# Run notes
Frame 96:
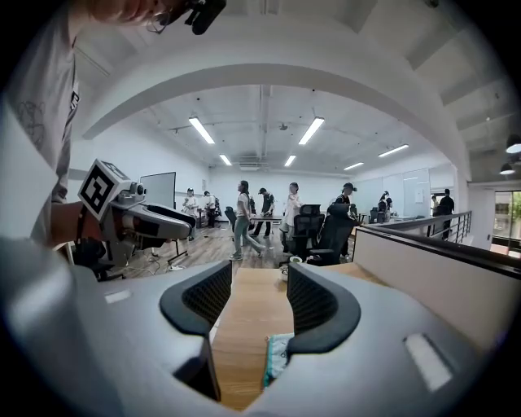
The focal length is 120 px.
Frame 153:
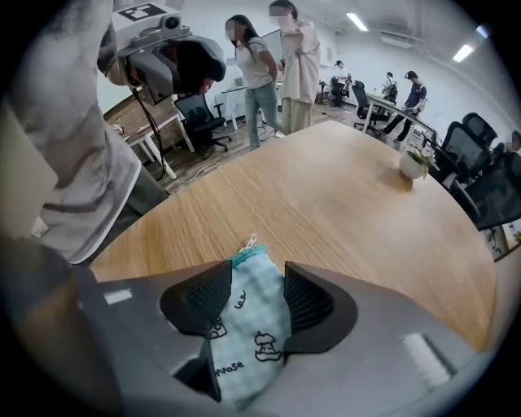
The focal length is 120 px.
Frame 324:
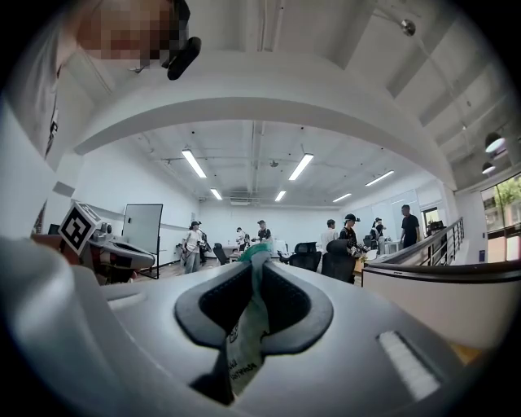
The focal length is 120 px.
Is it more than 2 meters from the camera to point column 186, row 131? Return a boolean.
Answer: True
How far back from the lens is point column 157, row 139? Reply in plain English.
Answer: I'd estimate 2.38 meters.
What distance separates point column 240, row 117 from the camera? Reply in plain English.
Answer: Maybe 0.89 meters.
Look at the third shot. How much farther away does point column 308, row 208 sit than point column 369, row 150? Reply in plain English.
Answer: It's 2.76 meters farther away.
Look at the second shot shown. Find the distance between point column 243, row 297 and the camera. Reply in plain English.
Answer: It's roughly 0.09 meters from the lens.
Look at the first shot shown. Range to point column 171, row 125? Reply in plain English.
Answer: I'd say 2.80 meters.
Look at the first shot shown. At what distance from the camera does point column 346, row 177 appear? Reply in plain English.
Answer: Its depth is about 5.46 meters.
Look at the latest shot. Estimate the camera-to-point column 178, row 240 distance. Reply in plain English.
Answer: The camera is 4.41 meters from point column 178, row 240.
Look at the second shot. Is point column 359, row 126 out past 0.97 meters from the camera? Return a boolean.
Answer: True
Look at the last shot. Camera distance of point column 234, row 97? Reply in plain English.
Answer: Approximately 0.71 meters.
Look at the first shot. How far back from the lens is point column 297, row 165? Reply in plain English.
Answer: Maybe 5.53 meters.
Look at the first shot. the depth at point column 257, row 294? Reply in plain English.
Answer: Maybe 0.49 meters.
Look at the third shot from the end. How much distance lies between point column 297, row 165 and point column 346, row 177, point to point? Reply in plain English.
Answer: About 2.69 meters.
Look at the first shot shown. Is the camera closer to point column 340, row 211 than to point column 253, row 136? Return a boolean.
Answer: True
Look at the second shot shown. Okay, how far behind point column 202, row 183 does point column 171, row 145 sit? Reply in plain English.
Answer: Point column 171, row 145 is 1.97 meters farther back.
